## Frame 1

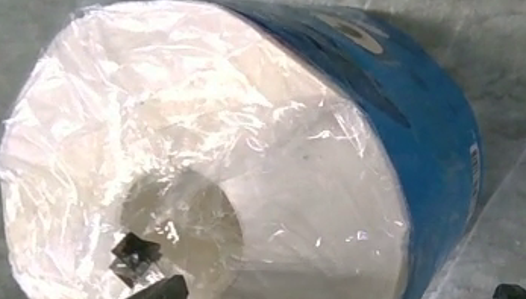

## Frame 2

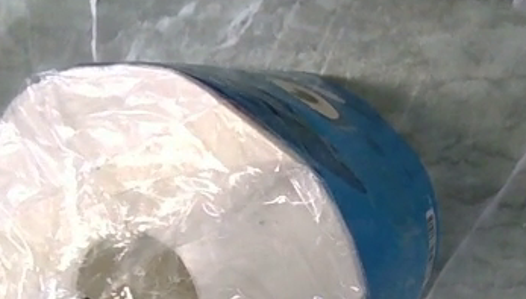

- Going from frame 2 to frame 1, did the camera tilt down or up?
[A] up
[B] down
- [B] down
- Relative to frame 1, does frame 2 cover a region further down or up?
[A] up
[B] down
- [A] up
